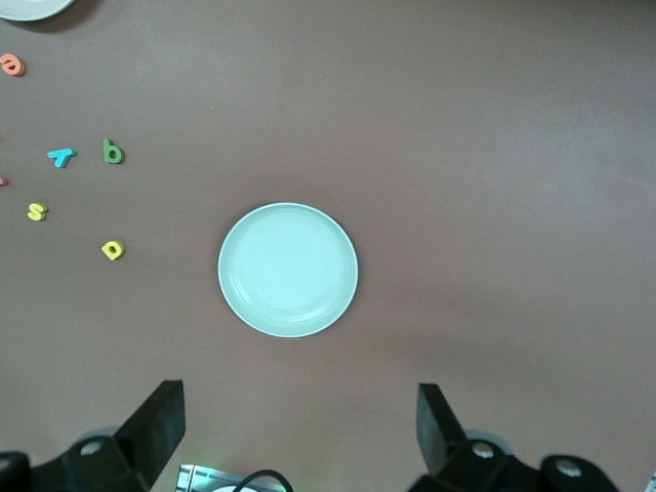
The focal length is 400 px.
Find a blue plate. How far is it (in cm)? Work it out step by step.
Pixel: (288, 261)
Edge pixels: (218, 270), (357, 270)
Size in pixels = 357 - 218 = 139 px
Physical size ≈ 19.8 cm
Distance from the camera = focal length * physical size / size in pixels = 400 * 19.8 / 139 = 57.0 cm
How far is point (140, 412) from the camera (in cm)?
12.4
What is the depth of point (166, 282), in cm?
59.6
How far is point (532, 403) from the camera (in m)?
0.628
